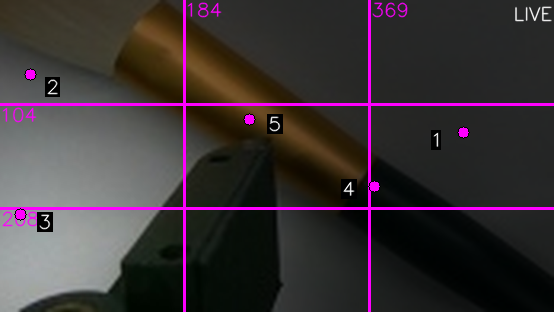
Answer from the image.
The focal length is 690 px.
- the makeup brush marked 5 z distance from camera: 13 cm
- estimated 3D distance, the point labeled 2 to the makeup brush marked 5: 4 cm
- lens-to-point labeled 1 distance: 13 cm
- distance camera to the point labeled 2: 14 cm
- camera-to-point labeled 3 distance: 14 cm
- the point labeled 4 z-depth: 12 cm
